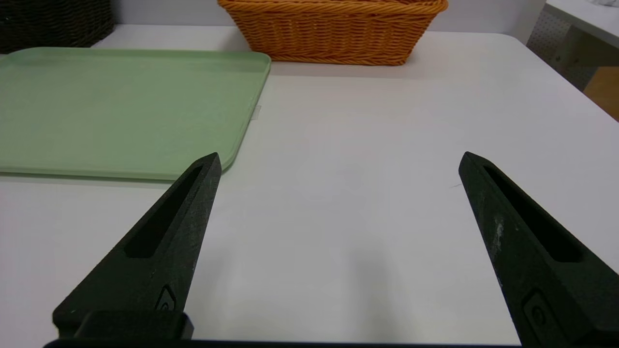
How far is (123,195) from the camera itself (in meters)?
0.251

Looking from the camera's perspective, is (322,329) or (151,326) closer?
(151,326)

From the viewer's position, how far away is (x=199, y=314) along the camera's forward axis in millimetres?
180

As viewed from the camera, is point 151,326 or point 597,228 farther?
point 597,228

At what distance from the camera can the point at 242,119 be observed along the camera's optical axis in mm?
334

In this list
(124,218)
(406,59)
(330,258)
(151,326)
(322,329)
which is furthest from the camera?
(406,59)

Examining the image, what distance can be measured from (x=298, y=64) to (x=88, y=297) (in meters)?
0.429

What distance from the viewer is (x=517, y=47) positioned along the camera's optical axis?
504 millimetres

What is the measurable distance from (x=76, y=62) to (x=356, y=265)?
489mm

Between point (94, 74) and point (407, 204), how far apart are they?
43.3 centimetres

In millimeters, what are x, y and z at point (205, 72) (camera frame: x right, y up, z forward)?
(-143, 139, 419)

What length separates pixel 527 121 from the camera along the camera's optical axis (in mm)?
332

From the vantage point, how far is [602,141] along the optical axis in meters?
0.304

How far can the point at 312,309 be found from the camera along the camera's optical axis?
183mm

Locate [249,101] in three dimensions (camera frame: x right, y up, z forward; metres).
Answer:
(-0.072, 0.086, 0.362)

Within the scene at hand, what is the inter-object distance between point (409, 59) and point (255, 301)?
41.2cm

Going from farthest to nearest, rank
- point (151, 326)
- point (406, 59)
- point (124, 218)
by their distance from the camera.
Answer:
point (406, 59)
point (124, 218)
point (151, 326)

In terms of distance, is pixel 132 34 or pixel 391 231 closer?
pixel 391 231

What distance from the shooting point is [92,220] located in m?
0.232

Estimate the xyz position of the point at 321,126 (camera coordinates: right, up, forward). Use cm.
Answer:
(1.0, 5.2, 32.7)

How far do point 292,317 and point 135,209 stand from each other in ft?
0.494

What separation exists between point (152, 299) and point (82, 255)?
7.43 inches

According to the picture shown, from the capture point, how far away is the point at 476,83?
0.401 m
